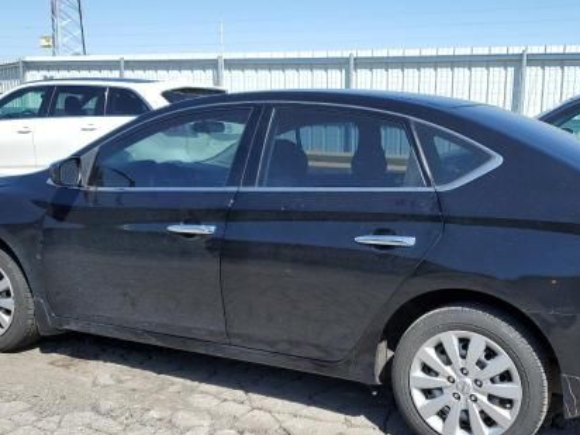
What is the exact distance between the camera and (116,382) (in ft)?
13.8

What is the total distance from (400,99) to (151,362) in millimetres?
2240

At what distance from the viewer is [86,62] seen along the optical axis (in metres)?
17.4

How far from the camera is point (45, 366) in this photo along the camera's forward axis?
14.6 ft

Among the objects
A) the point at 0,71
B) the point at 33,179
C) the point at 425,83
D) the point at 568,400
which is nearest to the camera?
the point at 568,400

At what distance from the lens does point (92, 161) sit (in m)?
4.23

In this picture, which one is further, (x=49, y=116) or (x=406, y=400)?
(x=49, y=116)

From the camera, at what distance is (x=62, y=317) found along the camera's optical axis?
4362 millimetres

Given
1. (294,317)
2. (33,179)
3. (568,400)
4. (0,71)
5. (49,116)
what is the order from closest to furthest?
(568,400) → (294,317) → (33,179) → (49,116) → (0,71)

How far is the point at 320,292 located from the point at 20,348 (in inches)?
87.4

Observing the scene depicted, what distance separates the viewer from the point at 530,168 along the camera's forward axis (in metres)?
3.08

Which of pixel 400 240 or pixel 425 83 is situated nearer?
pixel 400 240

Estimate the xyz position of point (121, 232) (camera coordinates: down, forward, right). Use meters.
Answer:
(0.09, 4.02, -0.90)

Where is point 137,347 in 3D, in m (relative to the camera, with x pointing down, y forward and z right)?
(0.84, 4.77, -0.98)

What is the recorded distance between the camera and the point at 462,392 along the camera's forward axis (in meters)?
3.14

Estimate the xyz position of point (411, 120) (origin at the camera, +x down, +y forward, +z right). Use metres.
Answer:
(-0.45, 3.38, 0.56)

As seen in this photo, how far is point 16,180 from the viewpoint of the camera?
4580mm

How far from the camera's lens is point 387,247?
3.23 metres

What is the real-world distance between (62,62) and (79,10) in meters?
13.5

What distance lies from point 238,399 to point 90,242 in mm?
1195

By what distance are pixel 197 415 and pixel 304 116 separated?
1615mm

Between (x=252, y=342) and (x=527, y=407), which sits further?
(x=252, y=342)

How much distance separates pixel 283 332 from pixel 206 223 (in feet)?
2.24
